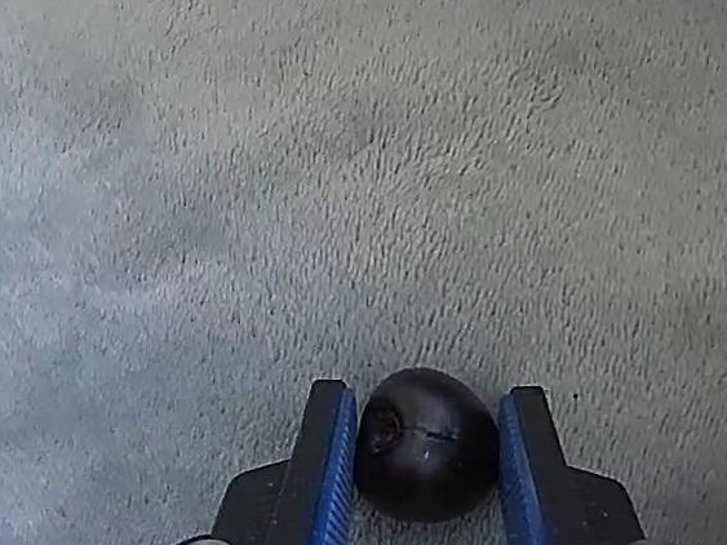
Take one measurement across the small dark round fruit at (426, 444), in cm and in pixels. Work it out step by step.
Physical span ≈ 2.5 cm
Edge pixels: (426, 368), (426, 521)
Apparent span = 521 − 368 = 153 px
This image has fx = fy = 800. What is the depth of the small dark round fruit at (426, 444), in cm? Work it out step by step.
Distance from the camera = focal length × physical span / apparent span = 800 × 2.5 / 153 = 13.1 cm
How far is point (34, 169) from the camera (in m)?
0.15
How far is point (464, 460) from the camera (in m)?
0.12
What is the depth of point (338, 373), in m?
0.14
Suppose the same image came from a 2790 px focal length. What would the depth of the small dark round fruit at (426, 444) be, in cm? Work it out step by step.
Distance from the camera = focal length × physical span / apparent span = 2790 × 2.5 / 153 = 45.6 cm
